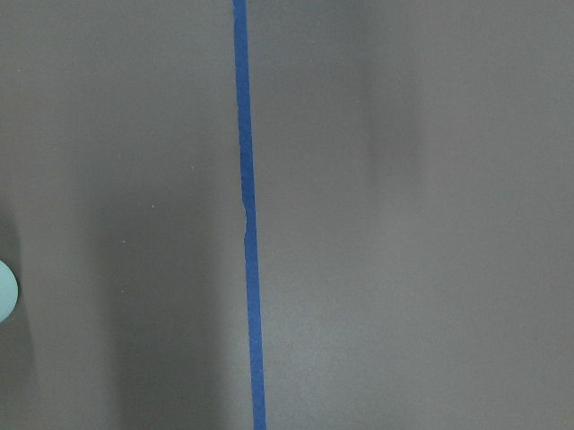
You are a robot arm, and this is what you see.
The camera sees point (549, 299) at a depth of 32.2 cm.
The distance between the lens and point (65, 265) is 32.3 cm.
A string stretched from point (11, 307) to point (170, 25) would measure 24.6 cm.
